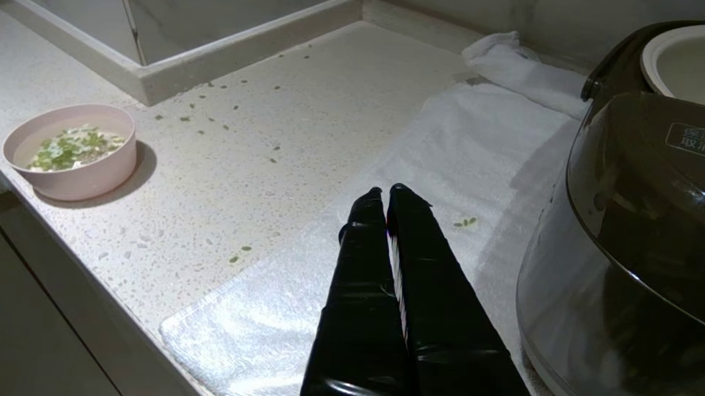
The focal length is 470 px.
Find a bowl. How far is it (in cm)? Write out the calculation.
Location: (76, 184)
Opposite edges: (12, 165), (136, 140)
Size in the image = √((136 - 12)² + (165 - 140)²) = 126 px
Actual size ≈ 12.1 cm
Distance = focal length × actual size / size in the image = 470 × 12.1 / 126 = 45.1 cm
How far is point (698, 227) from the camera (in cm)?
18.3
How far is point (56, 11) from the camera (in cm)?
67.2
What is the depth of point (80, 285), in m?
0.667
